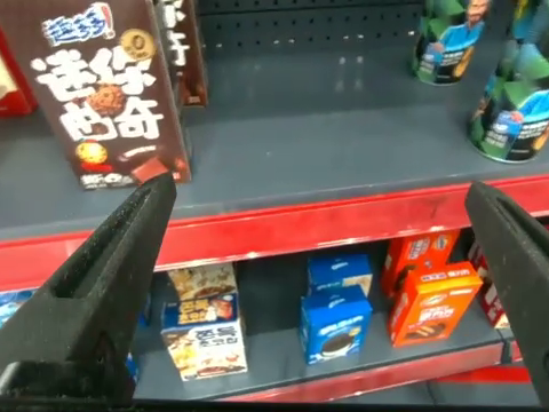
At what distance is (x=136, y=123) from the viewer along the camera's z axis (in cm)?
28.8

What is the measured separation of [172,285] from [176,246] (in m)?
0.471

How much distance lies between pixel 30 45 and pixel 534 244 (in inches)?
11.45

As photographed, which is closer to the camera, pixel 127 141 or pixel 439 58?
pixel 127 141

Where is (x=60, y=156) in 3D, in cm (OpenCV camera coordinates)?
(-20.4, -4.7, 36.2)

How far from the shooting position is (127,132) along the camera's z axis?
0.958 ft

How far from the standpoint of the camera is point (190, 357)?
57.6cm

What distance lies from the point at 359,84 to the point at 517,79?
0.183 meters

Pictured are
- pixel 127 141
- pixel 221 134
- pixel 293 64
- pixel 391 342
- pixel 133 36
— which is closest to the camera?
pixel 133 36

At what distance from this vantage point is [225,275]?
27.52 inches

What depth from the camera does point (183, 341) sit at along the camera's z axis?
540 millimetres

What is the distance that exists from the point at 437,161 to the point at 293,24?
289mm

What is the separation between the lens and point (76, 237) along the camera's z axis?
29.7cm

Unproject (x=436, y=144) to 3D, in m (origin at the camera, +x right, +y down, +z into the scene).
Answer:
(0.163, -0.061, 0.367)

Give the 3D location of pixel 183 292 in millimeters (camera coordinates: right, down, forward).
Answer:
(-165, 158, 686)

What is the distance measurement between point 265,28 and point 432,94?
0.237m

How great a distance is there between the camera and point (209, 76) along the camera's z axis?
1.540ft

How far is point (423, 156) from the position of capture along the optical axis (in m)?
0.353

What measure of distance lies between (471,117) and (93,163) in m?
0.382

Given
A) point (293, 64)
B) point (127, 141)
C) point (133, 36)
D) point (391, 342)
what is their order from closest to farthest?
1. point (133, 36)
2. point (127, 141)
3. point (293, 64)
4. point (391, 342)

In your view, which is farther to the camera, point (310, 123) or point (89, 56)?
point (310, 123)

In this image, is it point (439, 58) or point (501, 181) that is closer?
point (501, 181)

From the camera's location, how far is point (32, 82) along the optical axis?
0.850 ft
